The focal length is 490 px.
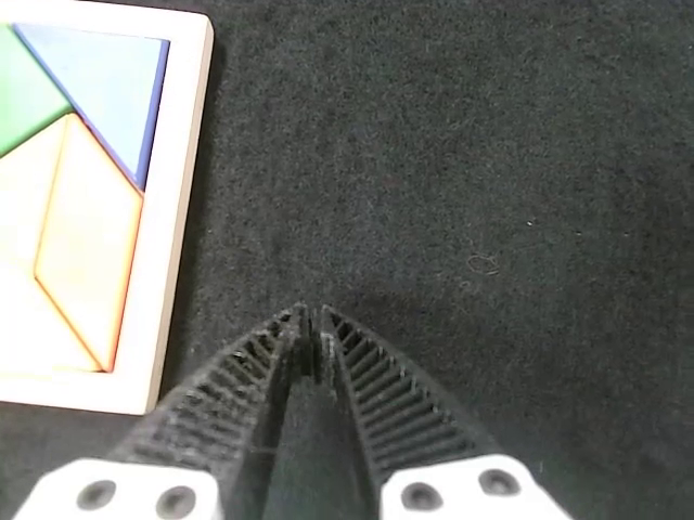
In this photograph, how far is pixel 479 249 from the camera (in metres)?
0.159

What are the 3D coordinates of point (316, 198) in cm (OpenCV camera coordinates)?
(-0.8, -1.8, 16.0)

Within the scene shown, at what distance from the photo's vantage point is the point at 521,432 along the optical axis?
0.492 ft

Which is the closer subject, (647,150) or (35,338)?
(35,338)

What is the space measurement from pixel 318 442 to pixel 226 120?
10.6 cm

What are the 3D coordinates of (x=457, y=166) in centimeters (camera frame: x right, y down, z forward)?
(3.8, -2.9, 16.3)

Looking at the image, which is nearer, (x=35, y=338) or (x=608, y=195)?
(x=35, y=338)

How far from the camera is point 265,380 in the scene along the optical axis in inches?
4.06

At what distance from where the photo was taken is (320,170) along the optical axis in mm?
161

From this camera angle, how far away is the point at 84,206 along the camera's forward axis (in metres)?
0.147

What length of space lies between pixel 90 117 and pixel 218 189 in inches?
1.72

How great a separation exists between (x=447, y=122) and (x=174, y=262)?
0.099 metres

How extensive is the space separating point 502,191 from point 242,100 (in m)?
0.090

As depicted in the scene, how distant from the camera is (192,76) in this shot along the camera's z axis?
0.158 meters

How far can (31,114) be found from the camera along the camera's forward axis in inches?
5.97

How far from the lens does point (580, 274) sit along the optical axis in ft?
0.519

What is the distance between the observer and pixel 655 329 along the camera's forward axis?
0.516 feet

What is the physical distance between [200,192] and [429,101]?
81 millimetres

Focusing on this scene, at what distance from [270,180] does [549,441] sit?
0.389 feet

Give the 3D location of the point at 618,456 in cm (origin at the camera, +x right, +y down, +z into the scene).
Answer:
(8.4, 6.2, 15.0)

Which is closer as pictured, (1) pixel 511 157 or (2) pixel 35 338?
(2) pixel 35 338
